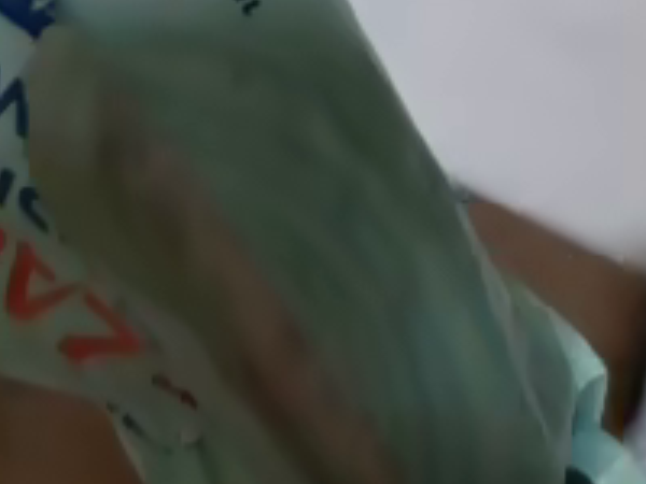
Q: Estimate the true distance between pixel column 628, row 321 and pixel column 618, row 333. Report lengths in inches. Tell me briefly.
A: Just about 0.5 inches.
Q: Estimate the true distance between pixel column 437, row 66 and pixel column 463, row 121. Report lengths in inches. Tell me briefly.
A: Just about 1.8 inches.
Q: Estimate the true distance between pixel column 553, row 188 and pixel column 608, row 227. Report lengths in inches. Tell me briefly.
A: Just about 1.9 inches.
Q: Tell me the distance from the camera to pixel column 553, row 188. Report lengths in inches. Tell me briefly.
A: Maybe 25.1 inches.
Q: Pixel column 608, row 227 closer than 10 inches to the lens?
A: No
